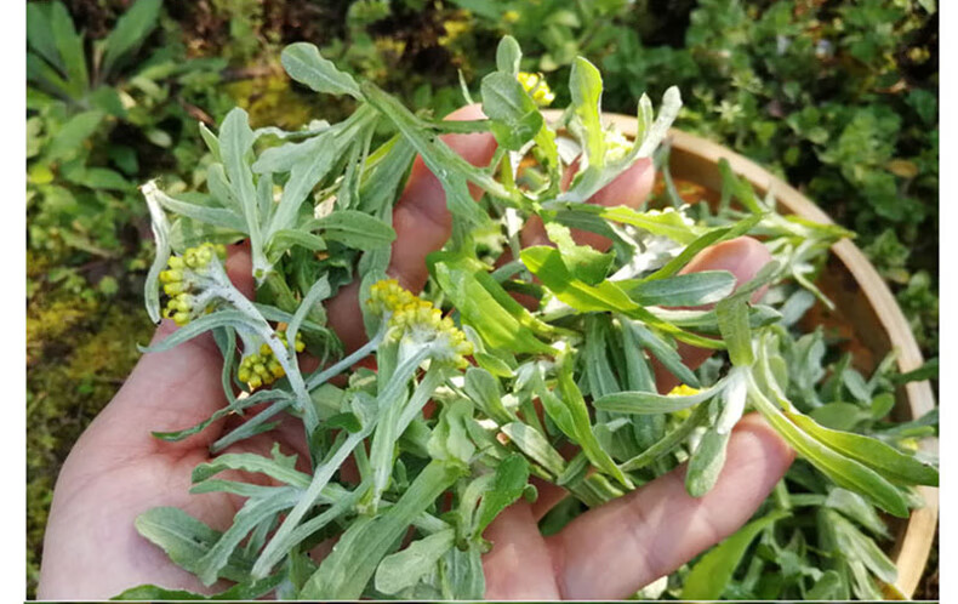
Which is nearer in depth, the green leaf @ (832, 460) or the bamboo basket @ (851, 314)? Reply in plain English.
Between the green leaf @ (832, 460) and the bamboo basket @ (851, 314), the one that comes first in depth is the green leaf.

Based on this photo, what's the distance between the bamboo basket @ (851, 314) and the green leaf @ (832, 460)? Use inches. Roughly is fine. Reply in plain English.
The distance of the bamboo basket @ (851, 314) from the green leaf @ (832, 460) is about 4 inches.

